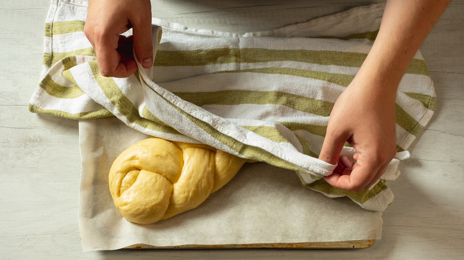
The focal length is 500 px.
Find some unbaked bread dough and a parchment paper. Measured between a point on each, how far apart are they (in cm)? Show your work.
Unbaked bread dough: at (168, 177), depth ≈ 62.0 cm
Parchment paper: at (222, 212), depth ≈ 64.7 cm
Gap across the image ≈ 8.2 cm
Depth gap = 64.7 - 62.0 = 2.7 cm
Distance = sqrt(gap across the image^2 + depth gap^2) = sqrt(8.2^2 + 2.7^2) = 8.6 cm
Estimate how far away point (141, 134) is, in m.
0.67
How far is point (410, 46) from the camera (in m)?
0.54
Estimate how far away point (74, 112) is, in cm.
66.4
